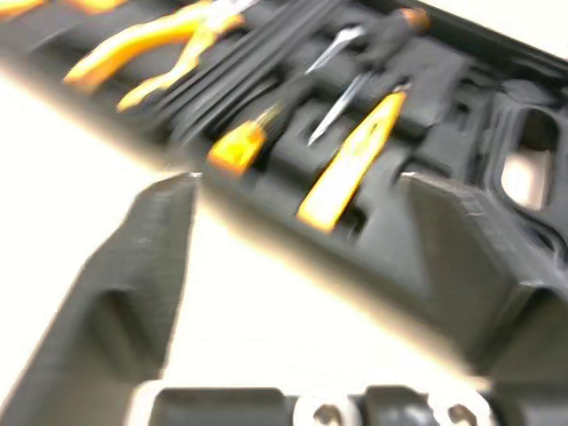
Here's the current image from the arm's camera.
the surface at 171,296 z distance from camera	3.0 in.
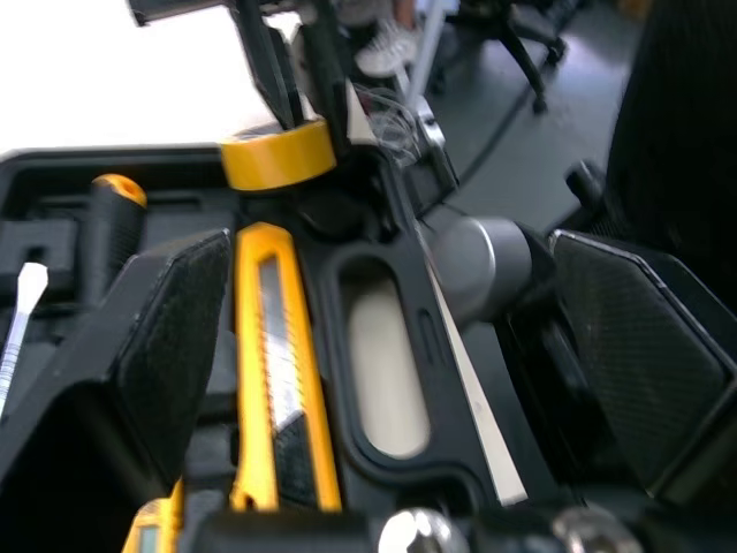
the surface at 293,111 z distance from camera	7.4 in.
